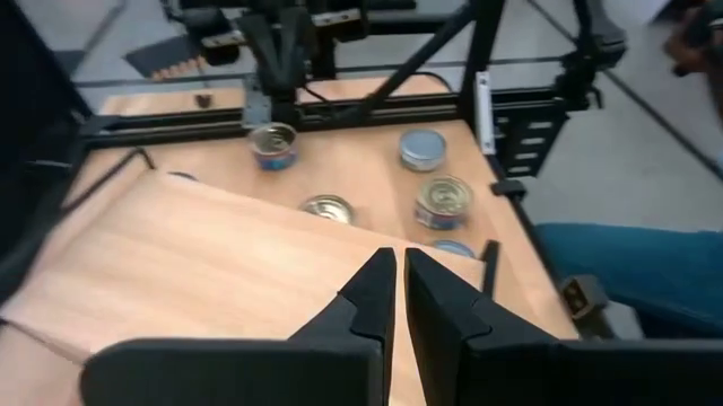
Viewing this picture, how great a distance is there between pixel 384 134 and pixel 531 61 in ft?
8.05

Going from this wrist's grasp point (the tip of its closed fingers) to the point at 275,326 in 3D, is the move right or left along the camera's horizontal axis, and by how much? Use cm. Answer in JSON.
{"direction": "left", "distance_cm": 8.8}

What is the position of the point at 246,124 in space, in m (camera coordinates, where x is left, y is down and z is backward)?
(0.226, -0.158, -0.702)

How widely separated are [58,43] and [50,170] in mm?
2862

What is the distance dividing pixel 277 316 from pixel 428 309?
26.8 cm

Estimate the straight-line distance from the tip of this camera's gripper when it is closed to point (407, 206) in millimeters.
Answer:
501

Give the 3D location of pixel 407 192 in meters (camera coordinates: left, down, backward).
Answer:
(-0.073, -0.025, -0.628)

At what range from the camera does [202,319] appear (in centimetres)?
32.0

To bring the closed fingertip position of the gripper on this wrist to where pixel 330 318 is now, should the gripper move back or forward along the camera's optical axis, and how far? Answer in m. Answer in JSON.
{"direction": "back", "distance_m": 0.044}

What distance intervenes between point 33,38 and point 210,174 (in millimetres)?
1407

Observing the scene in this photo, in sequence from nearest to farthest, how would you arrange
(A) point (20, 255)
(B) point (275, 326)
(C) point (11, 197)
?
(B) point (275, 326)
(A) point (20, 255)
(C) point (11, 197)

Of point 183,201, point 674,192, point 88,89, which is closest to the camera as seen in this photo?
point 183,201

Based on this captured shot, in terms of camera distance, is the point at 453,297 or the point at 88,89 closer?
the point at 453,297

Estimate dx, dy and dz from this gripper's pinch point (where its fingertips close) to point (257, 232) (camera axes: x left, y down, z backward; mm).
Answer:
(122, 8, -272)

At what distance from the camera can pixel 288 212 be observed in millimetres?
400

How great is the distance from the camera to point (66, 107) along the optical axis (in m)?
1.57

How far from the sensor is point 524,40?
3069 millimetres

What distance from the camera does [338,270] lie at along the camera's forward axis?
0.35 meters

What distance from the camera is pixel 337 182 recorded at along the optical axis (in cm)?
64.0

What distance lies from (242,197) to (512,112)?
62.1 cm

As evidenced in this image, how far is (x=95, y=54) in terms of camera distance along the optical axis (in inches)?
100.68

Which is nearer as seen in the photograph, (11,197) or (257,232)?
(257,232)

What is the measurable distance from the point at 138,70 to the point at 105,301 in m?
2.57

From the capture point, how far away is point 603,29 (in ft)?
2.32

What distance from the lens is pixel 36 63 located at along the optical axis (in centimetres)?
143.3

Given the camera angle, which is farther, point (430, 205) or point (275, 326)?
point (430, 205)

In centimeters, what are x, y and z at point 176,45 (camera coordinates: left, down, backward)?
(133.1, -114.3, -257.0)
